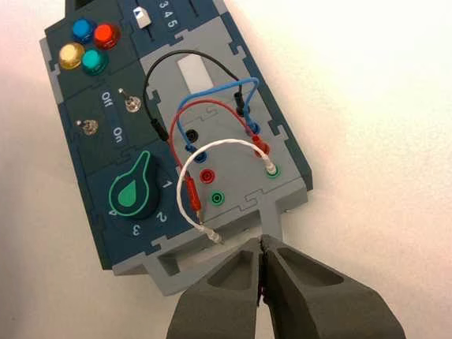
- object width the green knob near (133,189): 2.1 inches
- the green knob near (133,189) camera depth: 12.3 inches
